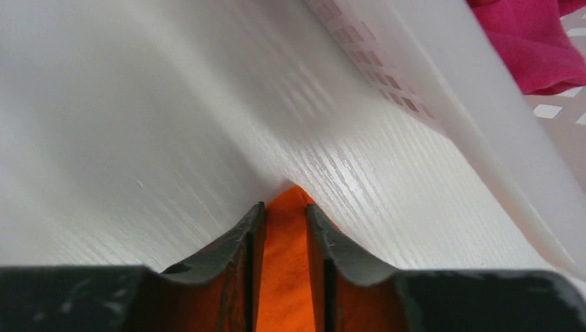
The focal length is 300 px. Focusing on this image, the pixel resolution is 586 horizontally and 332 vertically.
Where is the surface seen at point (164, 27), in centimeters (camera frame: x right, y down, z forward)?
(-5.5, -6.0, 12.6)

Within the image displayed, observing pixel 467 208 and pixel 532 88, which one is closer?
pixel 532 88

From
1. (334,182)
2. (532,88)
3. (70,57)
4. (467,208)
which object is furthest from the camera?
(467,208)

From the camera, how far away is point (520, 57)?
87 mm

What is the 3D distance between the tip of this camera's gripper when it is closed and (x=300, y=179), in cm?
1.7

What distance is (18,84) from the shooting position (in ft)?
0.389

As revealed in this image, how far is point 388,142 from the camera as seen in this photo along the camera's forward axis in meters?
0.160

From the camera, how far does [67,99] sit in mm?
123

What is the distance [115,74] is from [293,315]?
0.484 ft

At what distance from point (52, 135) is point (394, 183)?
164mm

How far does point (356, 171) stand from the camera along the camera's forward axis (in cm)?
15.9

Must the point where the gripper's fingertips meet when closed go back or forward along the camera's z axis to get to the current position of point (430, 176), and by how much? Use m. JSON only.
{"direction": "forward", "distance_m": 0.021}

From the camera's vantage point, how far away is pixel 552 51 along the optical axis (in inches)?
3.43

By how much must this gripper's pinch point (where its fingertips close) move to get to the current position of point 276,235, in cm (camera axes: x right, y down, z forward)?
(-0.5, 1.4, 0.2)

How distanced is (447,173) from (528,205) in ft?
0.427

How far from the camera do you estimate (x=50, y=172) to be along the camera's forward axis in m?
0.127

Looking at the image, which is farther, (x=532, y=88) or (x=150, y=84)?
(x=150, y=84)

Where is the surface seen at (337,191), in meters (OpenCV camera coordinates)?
(0.023, 0.013, 0.159)

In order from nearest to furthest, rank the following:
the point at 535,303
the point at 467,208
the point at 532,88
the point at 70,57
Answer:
the point at 535,303, the point at 532,88, the point at 70,57, the point at 467,208

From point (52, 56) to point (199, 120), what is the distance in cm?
6.2

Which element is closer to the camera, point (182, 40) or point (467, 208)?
point (182, 40)

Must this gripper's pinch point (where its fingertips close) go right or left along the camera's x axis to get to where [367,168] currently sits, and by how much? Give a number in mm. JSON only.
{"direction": "right", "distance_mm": 44}

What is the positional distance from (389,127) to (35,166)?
0.165 meters

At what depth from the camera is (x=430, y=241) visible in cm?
17.9

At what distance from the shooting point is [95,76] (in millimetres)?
124

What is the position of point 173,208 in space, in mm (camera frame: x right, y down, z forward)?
(-57, 19, 141)

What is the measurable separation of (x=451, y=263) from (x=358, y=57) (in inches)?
5.57
